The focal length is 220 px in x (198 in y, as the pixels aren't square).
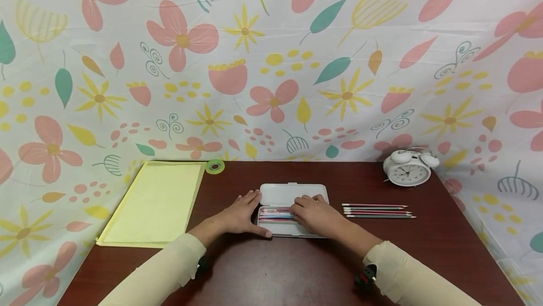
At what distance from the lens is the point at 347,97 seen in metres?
0.534

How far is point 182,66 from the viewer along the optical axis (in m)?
0.471

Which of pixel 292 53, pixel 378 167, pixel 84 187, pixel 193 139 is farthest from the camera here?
pixel 378 167

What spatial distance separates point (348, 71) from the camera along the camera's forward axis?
19.02 inches

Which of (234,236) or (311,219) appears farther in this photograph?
(234,236)

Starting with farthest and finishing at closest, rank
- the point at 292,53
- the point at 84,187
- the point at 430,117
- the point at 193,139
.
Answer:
1. the point at 193,139
2. the point at 430,117
3. the point at 84,187
4. the point at 292,53

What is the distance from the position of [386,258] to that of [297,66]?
45.0 cm

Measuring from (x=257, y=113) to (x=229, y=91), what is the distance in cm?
10.3

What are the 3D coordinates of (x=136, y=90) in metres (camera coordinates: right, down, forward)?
(-0.354, -0.182, 0.552)

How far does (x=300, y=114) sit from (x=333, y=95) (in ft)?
0.323

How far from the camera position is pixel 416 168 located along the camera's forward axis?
24.86 inches

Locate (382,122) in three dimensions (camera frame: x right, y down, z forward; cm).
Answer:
(30.2, -9.2, 61.2)

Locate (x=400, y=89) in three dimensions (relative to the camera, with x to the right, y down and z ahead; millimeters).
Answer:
(279, -152, 488)

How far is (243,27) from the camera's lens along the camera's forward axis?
15.52 inches

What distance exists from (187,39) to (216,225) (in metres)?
0.437

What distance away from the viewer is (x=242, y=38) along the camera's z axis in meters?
0.411

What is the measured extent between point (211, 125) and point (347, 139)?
40.4 centimetres

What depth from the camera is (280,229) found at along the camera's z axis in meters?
0.575

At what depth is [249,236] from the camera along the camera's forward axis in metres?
0.578

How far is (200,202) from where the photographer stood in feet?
2.189

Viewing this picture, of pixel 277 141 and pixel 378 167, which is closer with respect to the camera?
pixel 277 141

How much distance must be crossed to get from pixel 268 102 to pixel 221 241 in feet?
1.394

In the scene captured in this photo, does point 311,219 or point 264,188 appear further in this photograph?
point 264,188
